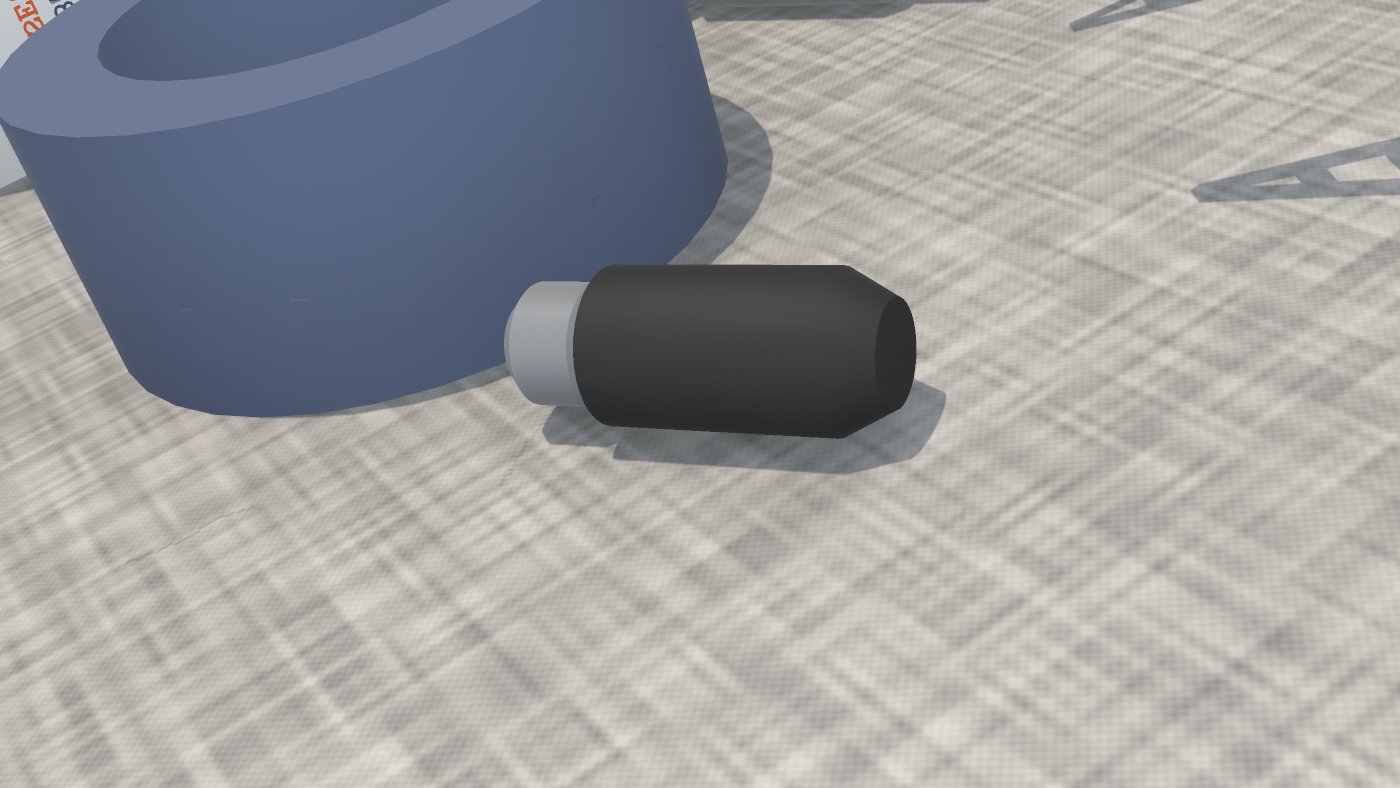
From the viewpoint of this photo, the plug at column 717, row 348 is 21 cm away.
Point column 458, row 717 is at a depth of 19 cm.
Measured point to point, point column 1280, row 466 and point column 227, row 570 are 13 cm apart.
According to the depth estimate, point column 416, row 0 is 31 cm from the camera.
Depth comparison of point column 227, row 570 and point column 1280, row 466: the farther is point column 227, row 570.
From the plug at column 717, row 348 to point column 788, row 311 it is 1 cm.
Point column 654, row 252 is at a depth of 26 cm.
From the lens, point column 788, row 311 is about 20 cm away.
